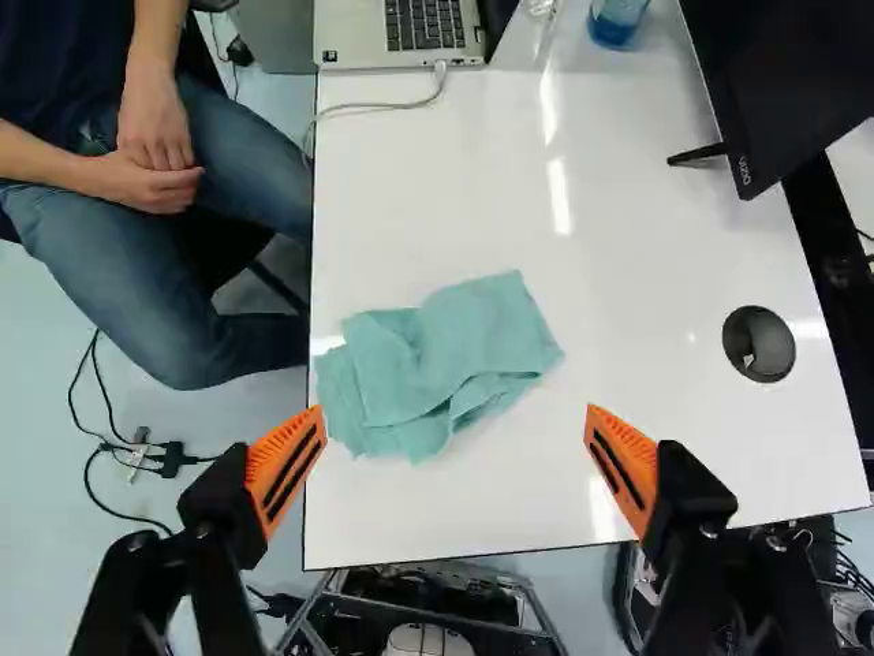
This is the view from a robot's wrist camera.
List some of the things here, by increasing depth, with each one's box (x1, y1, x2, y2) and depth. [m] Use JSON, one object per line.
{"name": "teal cloth", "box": [315, 271, 563, 462], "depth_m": 0.316}
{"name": "silver laptop", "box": [314, 0, 488, 70], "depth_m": 0.420}
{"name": "black chair", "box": [0, 0, 309, 316], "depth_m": 0.672}
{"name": "black power cable", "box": [246, 585, 305, 622], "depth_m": 0.957}
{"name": "black power cable", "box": [67, 329, 218, 478], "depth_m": 1.023}

